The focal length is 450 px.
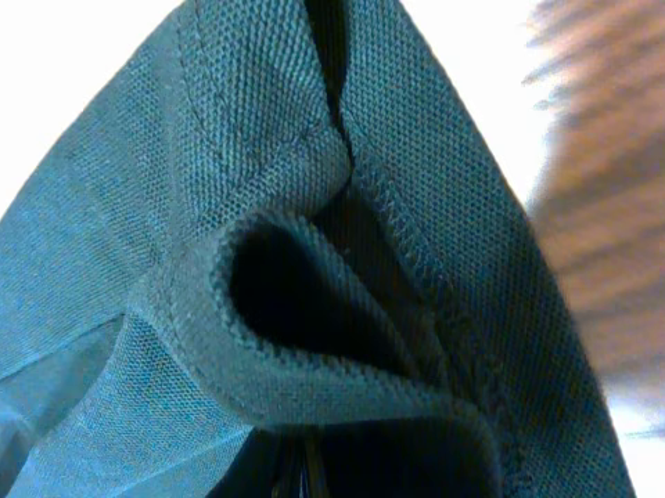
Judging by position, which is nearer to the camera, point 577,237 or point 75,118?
point 577,237

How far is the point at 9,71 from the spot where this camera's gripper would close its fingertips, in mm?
102

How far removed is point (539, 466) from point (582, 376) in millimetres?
16

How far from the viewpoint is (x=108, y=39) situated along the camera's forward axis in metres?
0.08

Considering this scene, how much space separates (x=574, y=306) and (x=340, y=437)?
0.130 feet

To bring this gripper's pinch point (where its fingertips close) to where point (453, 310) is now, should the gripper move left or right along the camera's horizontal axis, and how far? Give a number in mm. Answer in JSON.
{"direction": "right", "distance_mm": 25}

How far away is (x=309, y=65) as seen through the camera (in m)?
0.07

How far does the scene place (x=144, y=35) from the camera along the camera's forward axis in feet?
0.27

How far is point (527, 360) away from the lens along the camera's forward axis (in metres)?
0.07

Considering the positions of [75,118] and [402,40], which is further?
[75,118]

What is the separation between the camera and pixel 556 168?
6.3cm

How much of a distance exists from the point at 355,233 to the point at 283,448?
0.113 ft

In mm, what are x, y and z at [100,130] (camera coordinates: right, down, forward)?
(-47, -24, 87)

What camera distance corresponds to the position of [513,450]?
0.238 ft

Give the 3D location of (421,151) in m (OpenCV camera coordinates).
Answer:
(0.013, -0.014, 0.067)

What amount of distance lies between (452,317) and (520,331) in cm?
1.0

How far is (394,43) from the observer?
64mm

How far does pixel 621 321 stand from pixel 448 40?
1.82 inches

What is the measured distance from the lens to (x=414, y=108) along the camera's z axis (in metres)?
0.07

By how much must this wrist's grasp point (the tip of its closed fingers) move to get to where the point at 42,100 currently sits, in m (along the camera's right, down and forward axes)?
(-0.059, -0.068, 0.002)

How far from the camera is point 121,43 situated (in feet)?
0.27

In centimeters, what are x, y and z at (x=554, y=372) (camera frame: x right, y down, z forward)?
(3.3, 1.9, 7.0)
